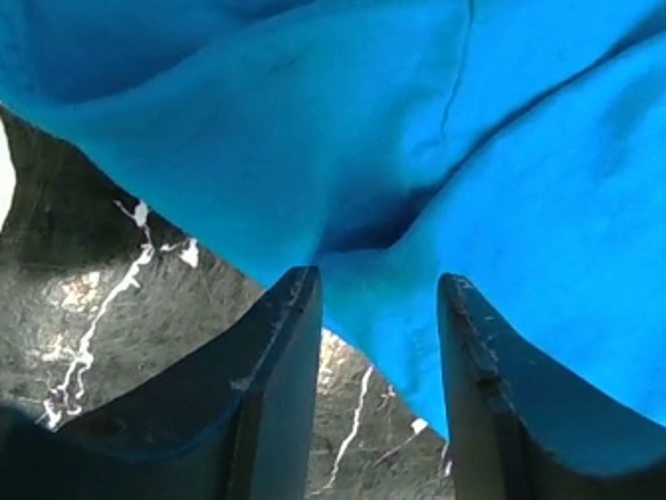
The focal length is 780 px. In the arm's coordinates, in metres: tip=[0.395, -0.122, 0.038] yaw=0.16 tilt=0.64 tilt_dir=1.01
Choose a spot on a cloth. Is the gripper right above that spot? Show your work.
Cloth: pixel (609, 16)
Spot straight below the gripper: (358, 271)
Gap right in the image ≈ 0.056 m
Gap up in the image ≈ 0.048 m
Image right, in the arm's axes = (cos(yaw), sin(yaw)) = (cos(0.16), sin(0.16)) = (0.987, 0.159)
Image up, in the arm's axes = (-sin(yaw), cos(yaw)) = (-0.159, 0.987)
Move = gap right * image right + gap up * image up = 0.056 * (0.987, 0.159) + 0.048 * (-0.159, 0.987) = (0.048, 0.056) m
Goal = tip + move = (0.395, -0.122) + (0.048, 0.056) = (0.443, -0.066) m
Length of the move = sqrt(0.048^2 + 0.056^2) = 0.074 m
Lined up (within 0.02 m)? 0.074 >= 0.02, so no
